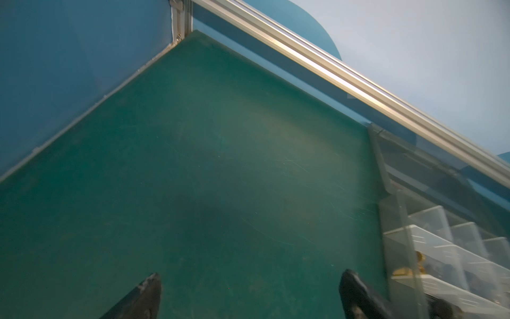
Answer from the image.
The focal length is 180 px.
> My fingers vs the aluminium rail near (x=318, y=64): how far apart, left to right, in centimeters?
Right 13 cm.
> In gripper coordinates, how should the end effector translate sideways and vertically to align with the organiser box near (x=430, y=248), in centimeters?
Right 26 cm, down 13 cm.
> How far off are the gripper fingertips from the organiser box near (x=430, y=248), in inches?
Roughly 13 in.
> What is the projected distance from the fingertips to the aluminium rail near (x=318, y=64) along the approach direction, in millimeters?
Roughly 330 mm.
